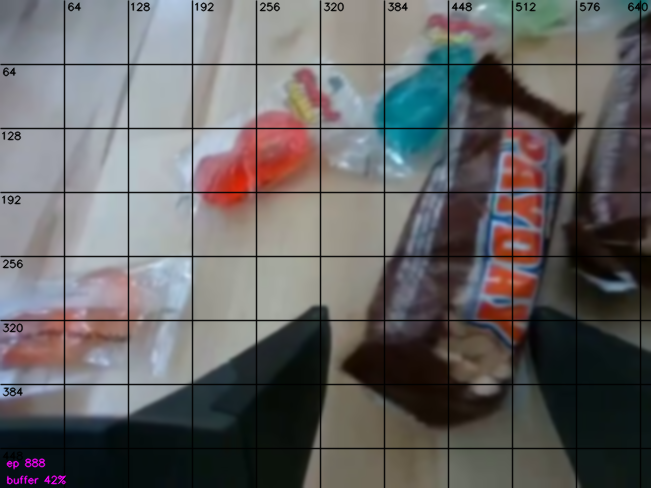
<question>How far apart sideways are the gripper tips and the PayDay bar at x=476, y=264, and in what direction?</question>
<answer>10 millimetres right</answer>
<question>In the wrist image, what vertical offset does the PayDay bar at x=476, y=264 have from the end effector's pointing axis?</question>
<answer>16 millimetres up</answer>
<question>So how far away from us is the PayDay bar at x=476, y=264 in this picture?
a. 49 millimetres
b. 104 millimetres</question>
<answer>b.</answer>
